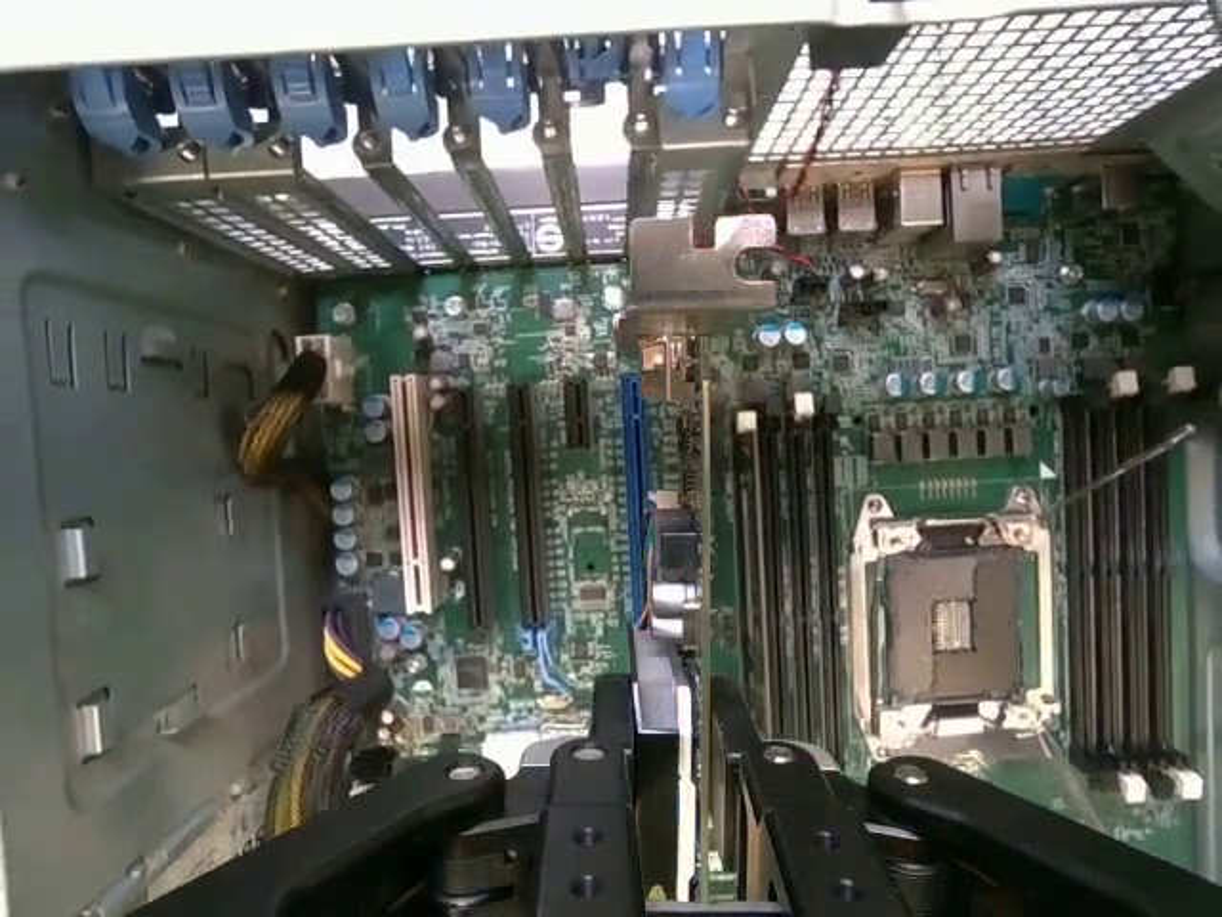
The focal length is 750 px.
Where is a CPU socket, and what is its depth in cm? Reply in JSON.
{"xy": [949, 619], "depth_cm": 28.0}
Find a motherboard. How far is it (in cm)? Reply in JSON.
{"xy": [575, 316], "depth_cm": 27.7}
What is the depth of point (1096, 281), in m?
0.276
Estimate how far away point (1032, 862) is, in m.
0.082
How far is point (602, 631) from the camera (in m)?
0.283
